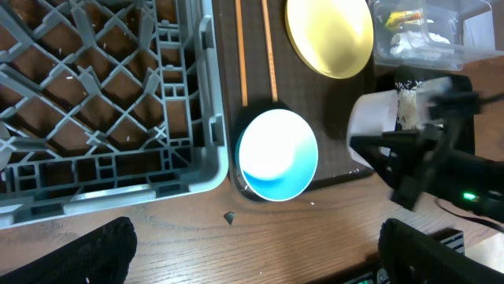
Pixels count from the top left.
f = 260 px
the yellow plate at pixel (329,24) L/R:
right
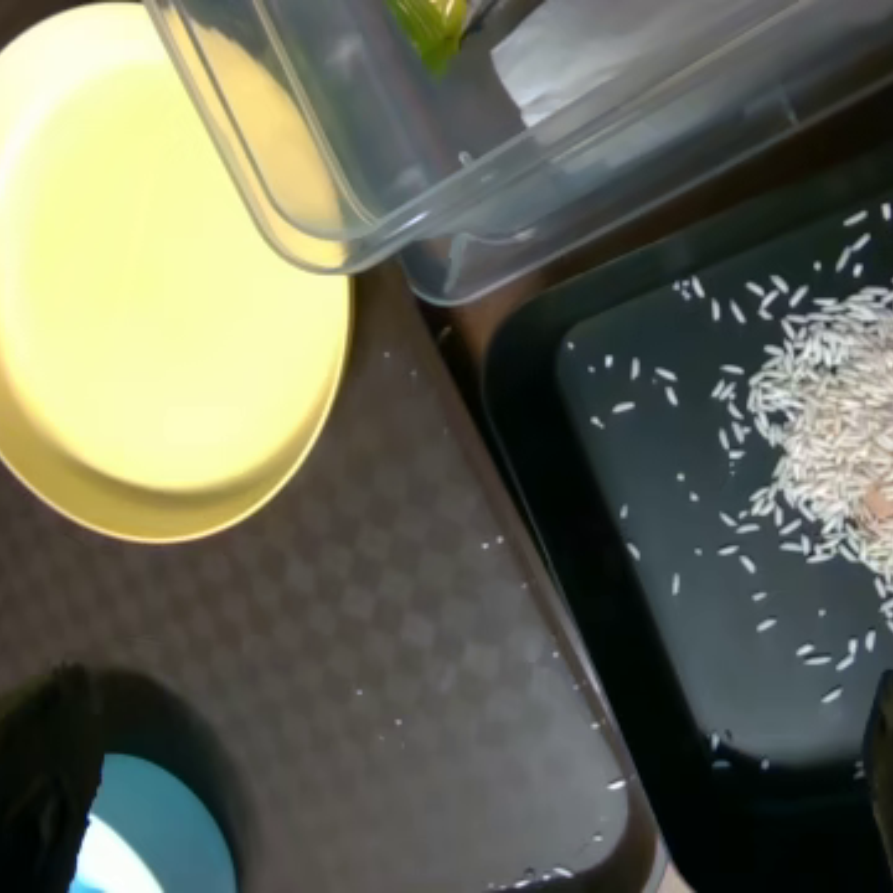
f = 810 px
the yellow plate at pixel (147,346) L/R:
left
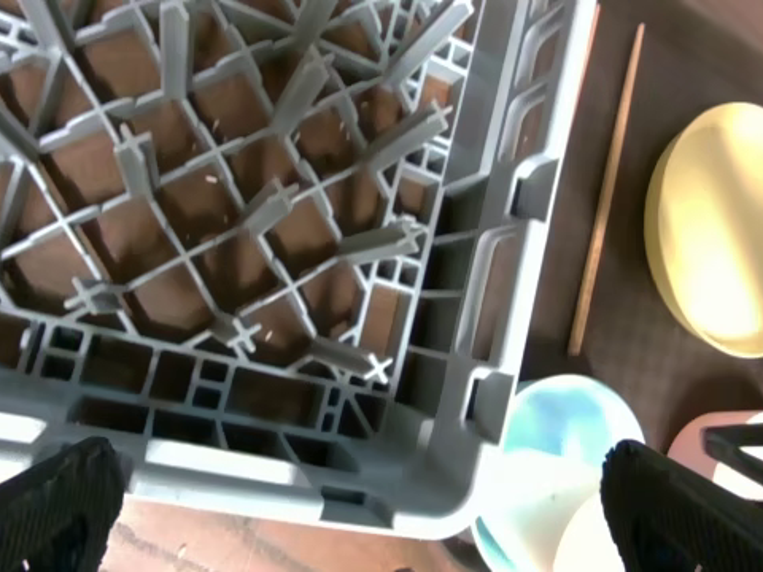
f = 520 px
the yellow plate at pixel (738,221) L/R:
right
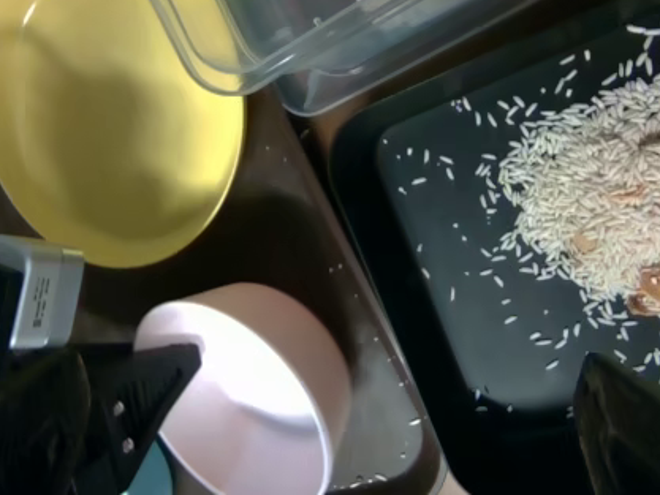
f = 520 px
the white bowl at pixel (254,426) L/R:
left
